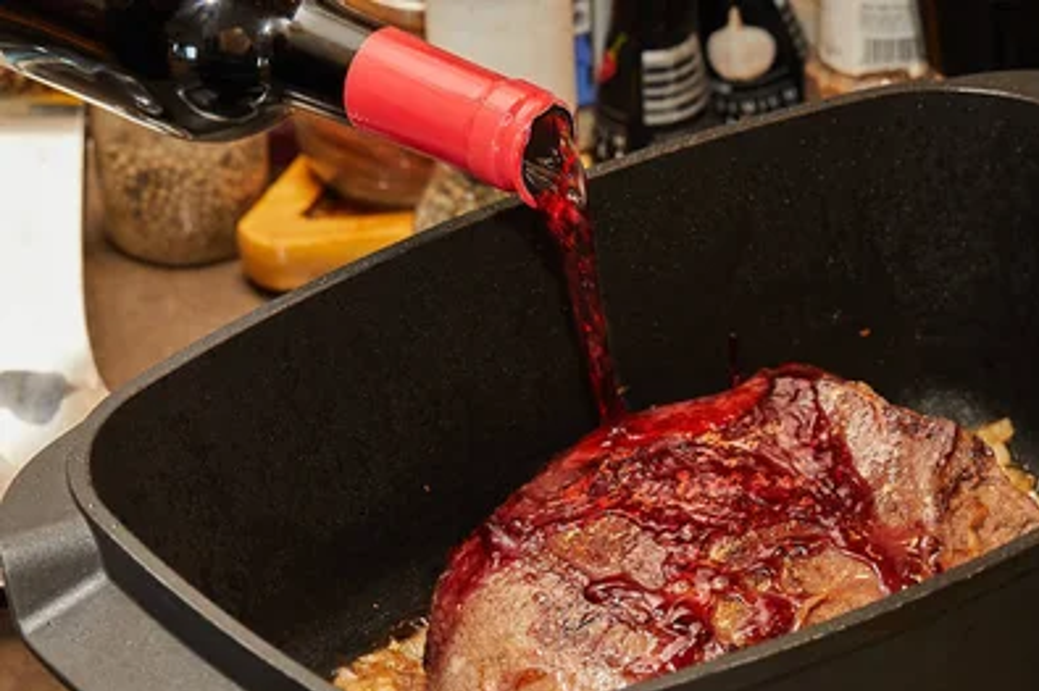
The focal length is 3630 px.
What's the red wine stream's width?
0.009 m
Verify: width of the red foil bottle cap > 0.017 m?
yes
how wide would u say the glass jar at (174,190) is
0.063 m
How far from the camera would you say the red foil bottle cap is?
1.039 m
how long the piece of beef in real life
0.175 m
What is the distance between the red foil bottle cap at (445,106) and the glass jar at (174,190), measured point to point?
0.439 m
